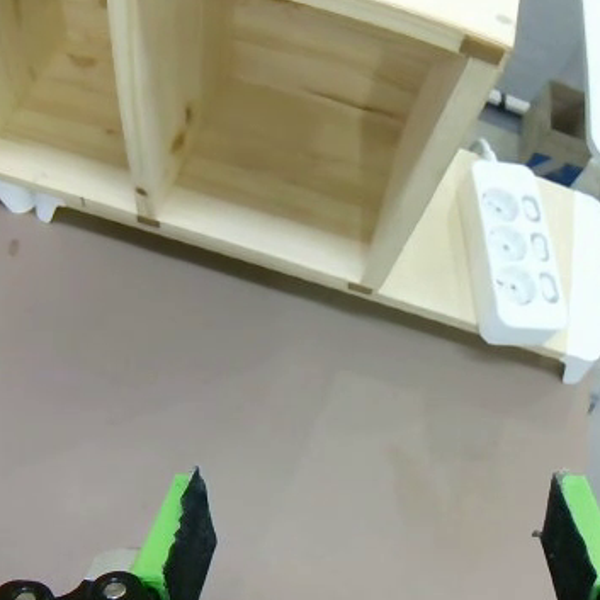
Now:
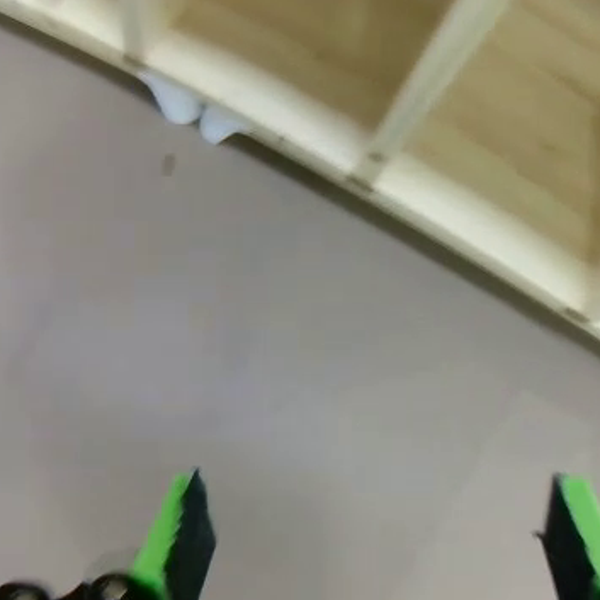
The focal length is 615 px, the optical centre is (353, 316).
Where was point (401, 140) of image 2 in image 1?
[152, 171]
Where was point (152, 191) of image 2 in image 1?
[3, 267]
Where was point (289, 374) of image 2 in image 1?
[124, 391]
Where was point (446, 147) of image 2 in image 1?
[216, 176]
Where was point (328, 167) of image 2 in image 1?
[122, 213]
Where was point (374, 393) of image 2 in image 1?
[200, 395]
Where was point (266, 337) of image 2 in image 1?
[101, 364]
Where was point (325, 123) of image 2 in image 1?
[115, 180]
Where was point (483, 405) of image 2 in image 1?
[304, 390]
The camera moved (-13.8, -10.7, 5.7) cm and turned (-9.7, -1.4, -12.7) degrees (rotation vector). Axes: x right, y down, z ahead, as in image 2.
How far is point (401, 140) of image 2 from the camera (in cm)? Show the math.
Match in image 1: (152, 171)
Lens distortion: too large to triangulate
Depth by eye ≈ 36.4 cm
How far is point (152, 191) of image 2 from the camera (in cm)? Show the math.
Match in image 1: (3, 267)
Lens distortion: too large to triangulate
Depth by eye ≈ 45.2 cm
